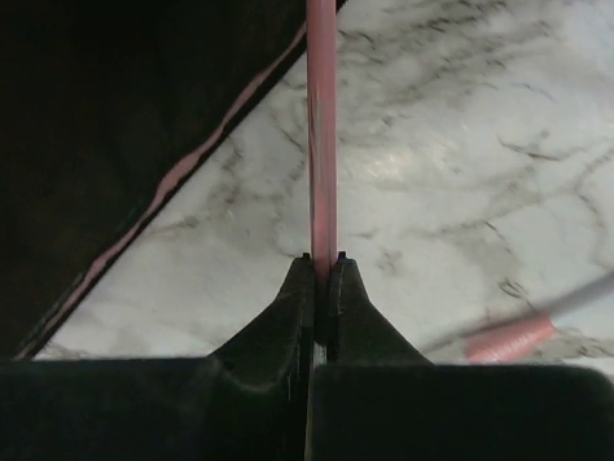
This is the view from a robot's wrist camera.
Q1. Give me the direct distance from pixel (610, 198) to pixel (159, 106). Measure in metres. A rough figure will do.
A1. 0.21 metres

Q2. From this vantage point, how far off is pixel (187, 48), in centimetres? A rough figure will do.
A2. 23 centimetres

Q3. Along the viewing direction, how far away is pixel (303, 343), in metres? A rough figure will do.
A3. 0.09 metres

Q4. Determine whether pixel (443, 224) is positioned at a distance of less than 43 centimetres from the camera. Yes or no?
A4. yes

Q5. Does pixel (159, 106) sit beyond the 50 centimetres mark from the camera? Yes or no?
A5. no

